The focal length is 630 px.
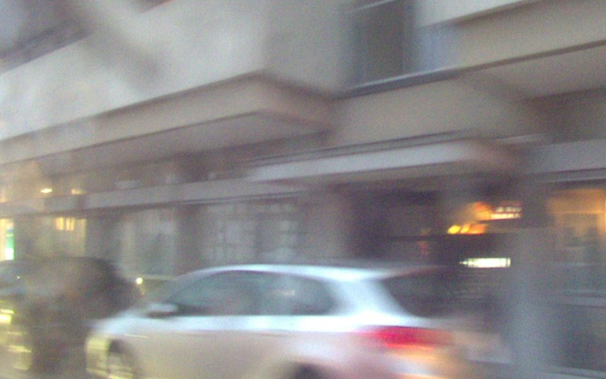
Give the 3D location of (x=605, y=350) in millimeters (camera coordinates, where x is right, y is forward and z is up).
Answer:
(3143, 6665, -1634)

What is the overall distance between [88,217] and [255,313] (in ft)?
29.3

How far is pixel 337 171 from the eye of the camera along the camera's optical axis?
7110mm

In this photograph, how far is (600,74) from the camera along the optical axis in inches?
261

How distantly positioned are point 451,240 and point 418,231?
52 centimetres

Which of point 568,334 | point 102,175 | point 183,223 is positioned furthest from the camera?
point 102,175

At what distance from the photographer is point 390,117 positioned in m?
8.64

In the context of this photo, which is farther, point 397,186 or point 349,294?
point 397,186

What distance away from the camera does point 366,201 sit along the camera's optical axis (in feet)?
30.8

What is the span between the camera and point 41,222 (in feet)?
47.2

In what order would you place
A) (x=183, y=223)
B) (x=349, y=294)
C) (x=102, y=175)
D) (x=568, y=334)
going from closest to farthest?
(x=349, y=294) → (x=568, y=334) → (x=183, y=223) → (x=102, y=175)

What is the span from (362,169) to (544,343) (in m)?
2.76

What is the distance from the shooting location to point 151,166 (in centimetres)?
1263

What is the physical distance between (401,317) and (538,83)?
346 cm

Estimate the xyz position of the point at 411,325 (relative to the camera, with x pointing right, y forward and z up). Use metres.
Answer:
(0.79, 4.66, -0.97)

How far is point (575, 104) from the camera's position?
7305 millimetres

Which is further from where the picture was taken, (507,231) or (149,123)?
(149,123)

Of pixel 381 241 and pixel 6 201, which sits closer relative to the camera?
pixel 381 241

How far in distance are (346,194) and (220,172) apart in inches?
120

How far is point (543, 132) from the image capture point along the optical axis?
724cm

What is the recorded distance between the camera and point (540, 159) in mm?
7153

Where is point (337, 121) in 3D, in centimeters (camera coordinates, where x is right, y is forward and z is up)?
(48, 914, 92)

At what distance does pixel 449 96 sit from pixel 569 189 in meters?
1.83
